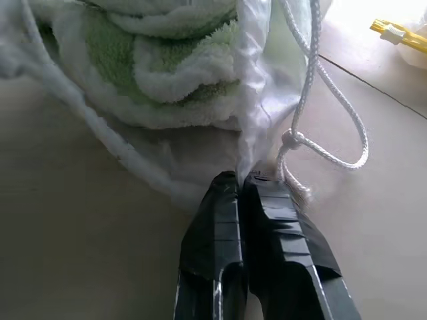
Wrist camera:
In camera coordinates, pixel (225, 219) has a depth of 6.2 centimetres.
From where the picture was taken, pixel (358, 194) is about 11.1 centimetres away.
Between pixel (289, 197) and the towel at (157, 61), the one more in the foreground is pixel (289, 197).
Along the camera's viewing axis, pixel (103, 102) is 9.7 centimetres out.
From pixel (169, 97) to pixel (106, 48) it is 3.0 centimetres.
The segment joining pixel (358, 194) and the towel at (157, 61) has a length of 9.7 centimetres.
From the viewpoint of this photo, pixel (106, 48) is 9.3 centimetres away.
